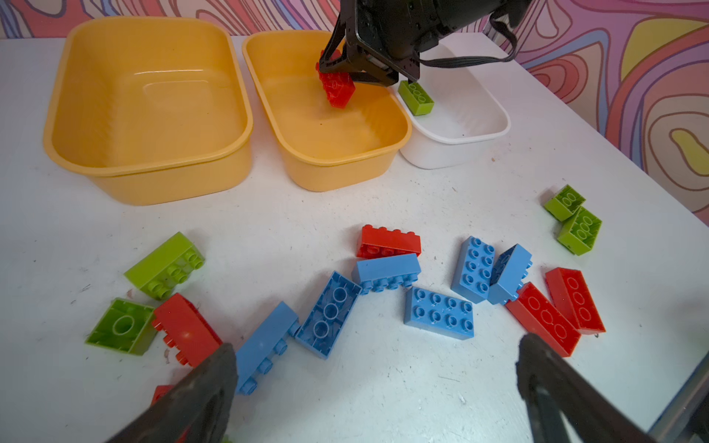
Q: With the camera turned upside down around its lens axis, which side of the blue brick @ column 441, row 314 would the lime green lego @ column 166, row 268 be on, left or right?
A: Right.
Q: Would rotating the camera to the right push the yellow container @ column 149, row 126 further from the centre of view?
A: Yes.
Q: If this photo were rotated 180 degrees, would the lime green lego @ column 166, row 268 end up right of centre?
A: Yes.
